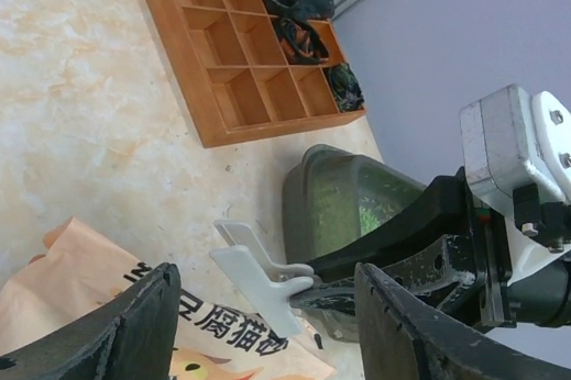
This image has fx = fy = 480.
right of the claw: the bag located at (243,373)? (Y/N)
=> N.
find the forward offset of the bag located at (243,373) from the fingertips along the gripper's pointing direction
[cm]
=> 6.8 cm.
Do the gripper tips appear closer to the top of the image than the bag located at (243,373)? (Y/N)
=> Y.
